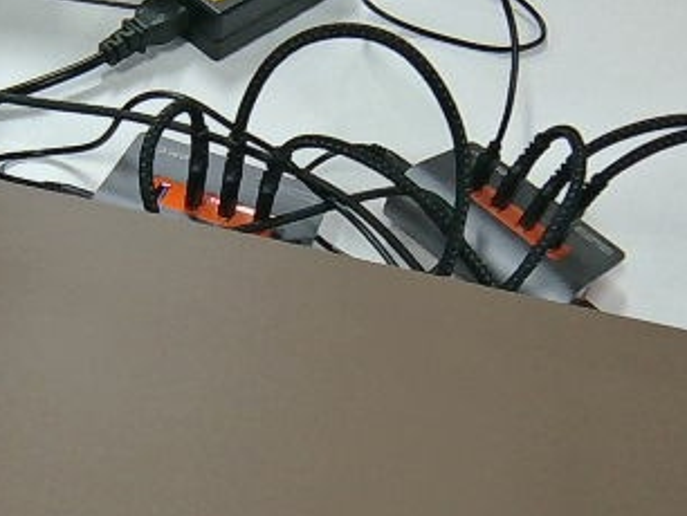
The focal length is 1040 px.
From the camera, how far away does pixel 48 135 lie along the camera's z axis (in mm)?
478

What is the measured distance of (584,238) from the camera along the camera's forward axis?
0.476 m

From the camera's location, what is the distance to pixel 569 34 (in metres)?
0.603

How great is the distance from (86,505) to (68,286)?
8.2 centimetres

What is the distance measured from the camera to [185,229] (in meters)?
0.374

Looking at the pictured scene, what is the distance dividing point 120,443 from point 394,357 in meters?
0.098

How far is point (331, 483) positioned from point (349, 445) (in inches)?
0.61

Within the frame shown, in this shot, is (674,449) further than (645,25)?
No

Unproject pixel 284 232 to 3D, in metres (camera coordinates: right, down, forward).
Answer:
(-0.025, -0.011, 0.435)

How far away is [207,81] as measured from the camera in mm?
524

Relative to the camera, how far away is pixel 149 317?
1.142ft

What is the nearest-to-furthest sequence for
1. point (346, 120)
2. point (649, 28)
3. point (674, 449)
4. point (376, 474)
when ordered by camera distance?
1. point (376, 474)
2. point (674, 449)
3. point (346, 120)
4. point (649, 28)

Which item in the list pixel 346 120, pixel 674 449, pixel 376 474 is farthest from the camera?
pixel 346 120

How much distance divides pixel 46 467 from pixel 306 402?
8.6 cm

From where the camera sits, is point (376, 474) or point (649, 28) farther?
point (649, 28)

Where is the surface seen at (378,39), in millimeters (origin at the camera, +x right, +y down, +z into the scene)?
(12, -78, 382)

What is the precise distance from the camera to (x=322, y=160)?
49.3 centimetres

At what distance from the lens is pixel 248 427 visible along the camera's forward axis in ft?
1.078

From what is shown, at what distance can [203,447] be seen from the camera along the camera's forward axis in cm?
32.1

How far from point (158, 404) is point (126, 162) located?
14.6 cm

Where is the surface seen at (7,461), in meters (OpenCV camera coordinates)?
(-0.101, 0.061, 0.304)

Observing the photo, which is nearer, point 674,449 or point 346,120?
point 674,449

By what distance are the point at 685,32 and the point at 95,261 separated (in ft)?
1.335
